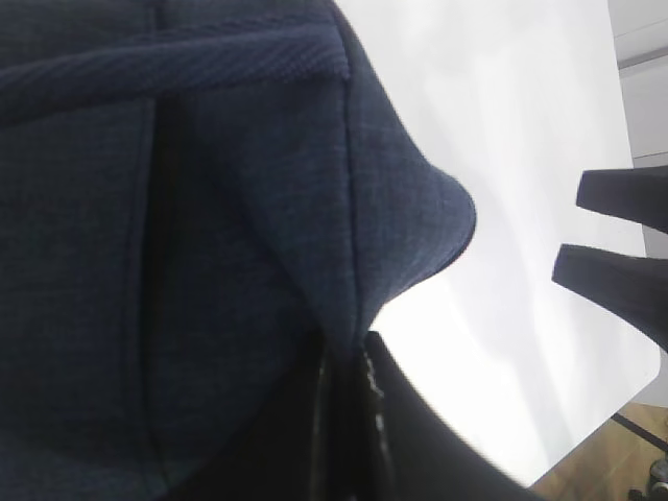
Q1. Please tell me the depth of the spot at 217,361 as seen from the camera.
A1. 12.0 cm

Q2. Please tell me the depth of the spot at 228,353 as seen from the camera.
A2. 12.0 cm

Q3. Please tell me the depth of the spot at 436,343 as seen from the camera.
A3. 48.1 cm

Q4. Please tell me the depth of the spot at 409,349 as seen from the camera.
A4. 46.0 cm

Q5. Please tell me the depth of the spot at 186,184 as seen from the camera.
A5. 12.3 cm

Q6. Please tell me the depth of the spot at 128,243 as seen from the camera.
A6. 12.0 cm

